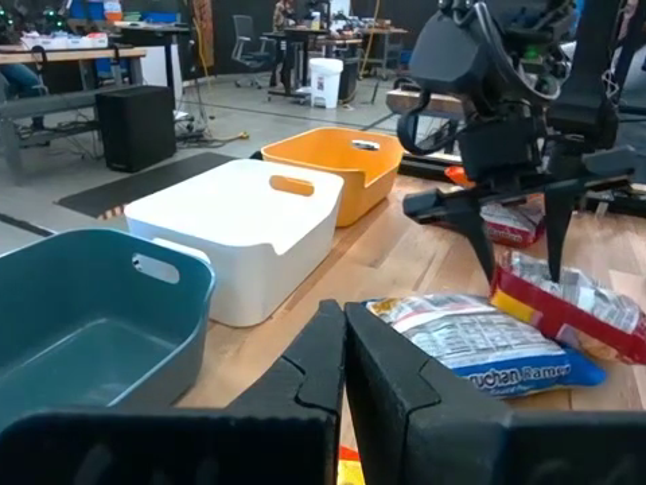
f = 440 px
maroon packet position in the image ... (x=573, y=309)
